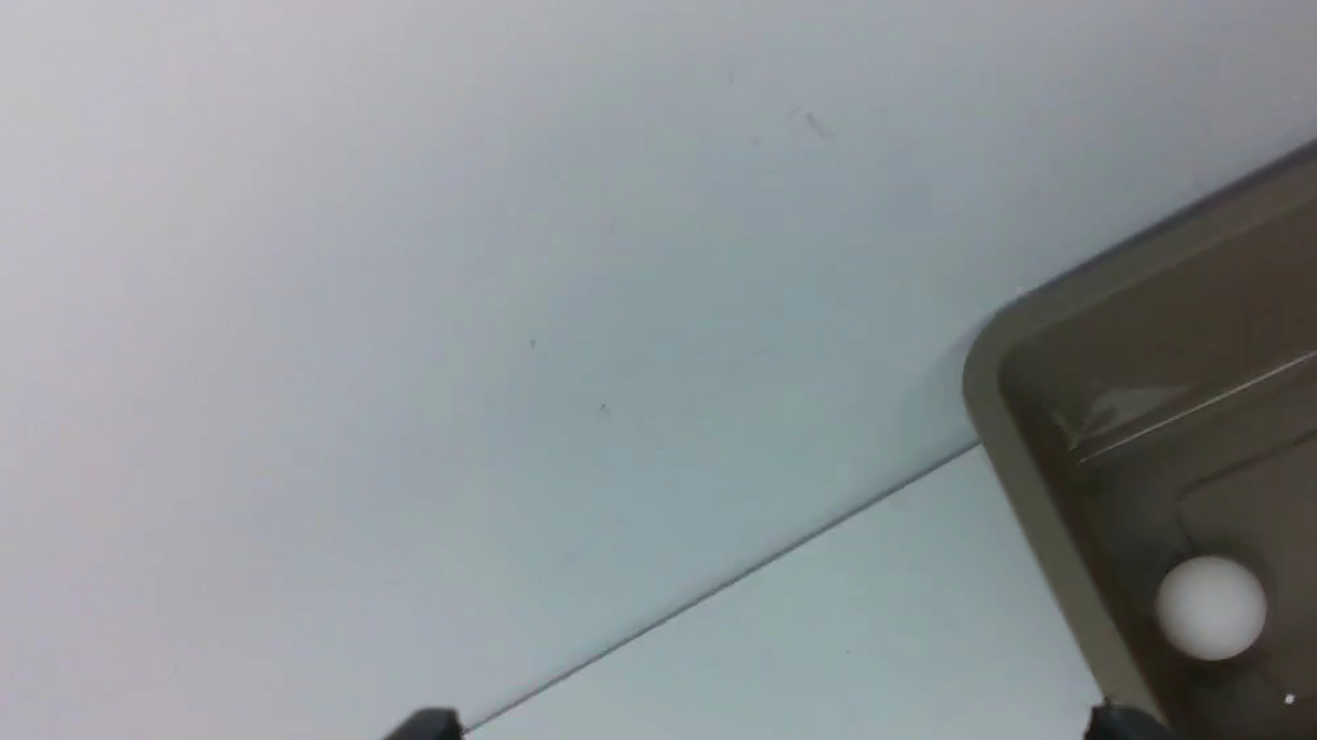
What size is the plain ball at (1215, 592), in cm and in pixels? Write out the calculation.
True size ≈ 4.1 cm
Endpoints: (1194, 657), (1227, 557)
Size in pixels = √((1227 − 1194)² + (657 − 557)²) = 105 px
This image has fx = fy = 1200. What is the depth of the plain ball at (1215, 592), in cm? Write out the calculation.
Distance from the camera = focal length × true size / size in pixels = 1200 × 4.1 / 105 = 46.9 cm
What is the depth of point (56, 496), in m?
0.353
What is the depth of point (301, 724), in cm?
52.1
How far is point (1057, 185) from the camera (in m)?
0.433
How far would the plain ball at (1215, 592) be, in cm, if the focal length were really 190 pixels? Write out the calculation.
Distance from the camera = focal length × true size / size in pixels = 190 × 4.1 / 105 = 7.4 cm
